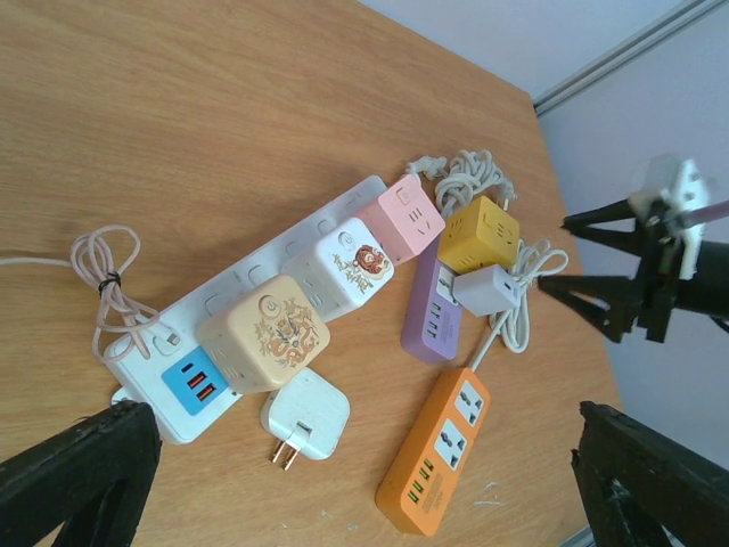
To stop the tan cube adapter at x=269, y=335 from being pushed sideways into the purple power strip at x=431, y=329, which side of the tan cube adapter at x=269, y=335 should a stopper go on, left or right, as the camera sees it?
Right.
With sorted(objs, key=lambda o: -o.x), would the USB port at x=198, y=376 appear before or after a detection at the image's centre column?
After.
A shout from the camera bounces off each object. Which of the purple power strip at x=431, y=329 or the tan cube adapter at x=269, y=335 sends its echo back slower?
The purple power strip.
Which sits closer to the frame's left border: the tan cube adapter at x=269, y=335 or the purple power strip at x=431, y=329?
The tan cube adapter.
